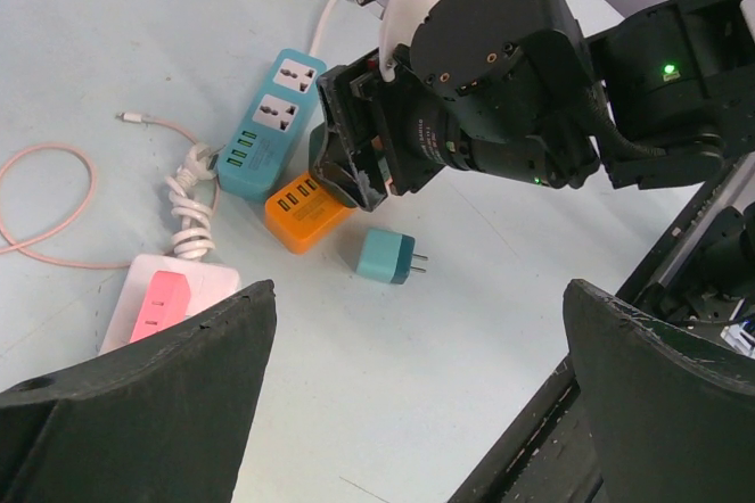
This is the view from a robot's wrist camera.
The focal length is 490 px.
<question>Suppose this photo were printed on window glass so it reads correctly from indoors. Seen from indoors, is the pink switch to the left or right of the plug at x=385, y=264?
[a] right [b] left</question>
<answer>b</answer>
<question>From the camera's perspective, is 'to the left of the pink switch' a wrong description of where the plug is?
[a] yes [b] no</question>
<answer>a</answer>
